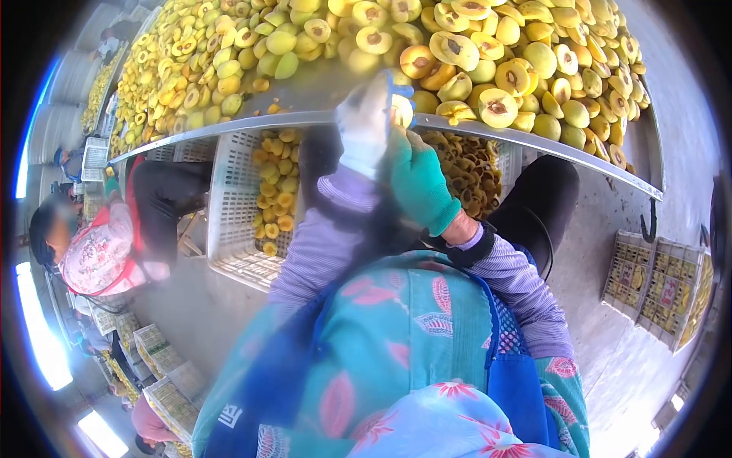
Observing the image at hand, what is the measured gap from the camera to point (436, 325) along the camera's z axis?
0.682 feet

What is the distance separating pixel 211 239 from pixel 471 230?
2.458 ft

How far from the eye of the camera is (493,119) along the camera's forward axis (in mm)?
273

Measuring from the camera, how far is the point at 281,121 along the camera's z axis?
0.385 m

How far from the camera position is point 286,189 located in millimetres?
776

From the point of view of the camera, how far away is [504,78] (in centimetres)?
26.5

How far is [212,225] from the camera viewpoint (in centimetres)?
63.2

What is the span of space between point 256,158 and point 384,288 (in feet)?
2.370

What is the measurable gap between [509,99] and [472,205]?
30.8 centimetres

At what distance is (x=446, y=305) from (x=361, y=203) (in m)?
0.146

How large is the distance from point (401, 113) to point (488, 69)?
0.183m

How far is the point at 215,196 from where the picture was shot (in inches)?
24.73

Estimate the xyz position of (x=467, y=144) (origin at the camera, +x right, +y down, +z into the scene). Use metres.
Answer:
(0.254, -0.230, 0.566)

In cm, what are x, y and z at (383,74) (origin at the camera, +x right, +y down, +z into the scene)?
(1.1, -16.5, 20.9)

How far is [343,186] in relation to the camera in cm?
25.9

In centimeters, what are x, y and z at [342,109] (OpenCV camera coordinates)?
(-3.4, -13.2, 23.0)

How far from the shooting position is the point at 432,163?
0.245m
